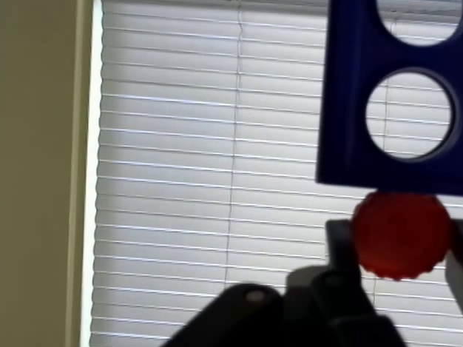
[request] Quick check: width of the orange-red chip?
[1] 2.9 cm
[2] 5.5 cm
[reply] [1]
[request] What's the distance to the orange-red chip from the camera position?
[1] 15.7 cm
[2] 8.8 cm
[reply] [1]
